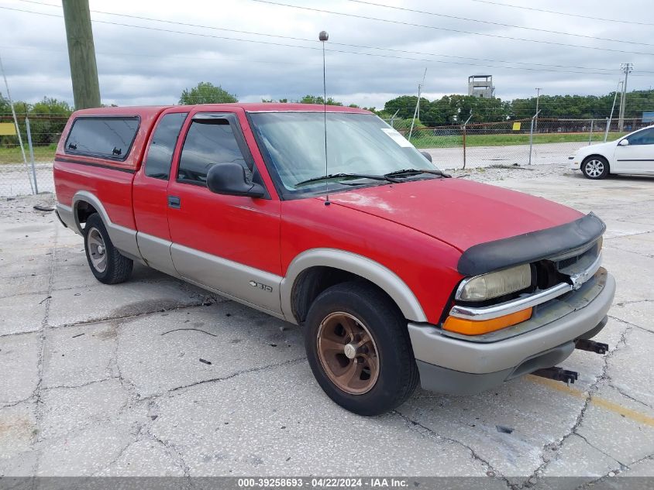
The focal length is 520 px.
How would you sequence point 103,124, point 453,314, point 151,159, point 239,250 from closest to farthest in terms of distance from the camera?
point 453,314, point 239,250, point 151,159, point 103,124

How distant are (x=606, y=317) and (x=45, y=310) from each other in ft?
15.3

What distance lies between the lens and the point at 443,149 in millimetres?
27911

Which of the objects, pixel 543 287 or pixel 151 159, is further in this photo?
pixel 151 159

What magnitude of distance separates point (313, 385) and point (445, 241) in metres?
1.46

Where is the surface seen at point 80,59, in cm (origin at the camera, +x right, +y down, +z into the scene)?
(-407, -307, 858)

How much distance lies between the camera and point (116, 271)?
544 centimetres

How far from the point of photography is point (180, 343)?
4.10m

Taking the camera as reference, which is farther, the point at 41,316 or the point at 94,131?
the point at 94,131

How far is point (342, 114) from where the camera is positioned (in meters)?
4.34

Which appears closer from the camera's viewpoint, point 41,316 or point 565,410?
point 565,410

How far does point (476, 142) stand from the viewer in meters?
32.7

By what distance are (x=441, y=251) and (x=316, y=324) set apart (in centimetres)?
100

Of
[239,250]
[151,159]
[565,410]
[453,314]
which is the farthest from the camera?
[151,159]

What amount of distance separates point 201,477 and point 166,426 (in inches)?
21.3

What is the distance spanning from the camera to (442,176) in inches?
160

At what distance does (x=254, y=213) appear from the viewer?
347 centimetres

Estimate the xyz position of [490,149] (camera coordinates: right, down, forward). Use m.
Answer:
(9.26, -5.41, 29.43)

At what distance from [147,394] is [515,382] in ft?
7.92

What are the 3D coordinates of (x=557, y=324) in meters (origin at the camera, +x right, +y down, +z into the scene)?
(1.20, 0.42, 2.71)

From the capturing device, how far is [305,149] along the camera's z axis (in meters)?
3.66

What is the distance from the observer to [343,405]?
10.1 feet

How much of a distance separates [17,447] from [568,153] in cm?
2782
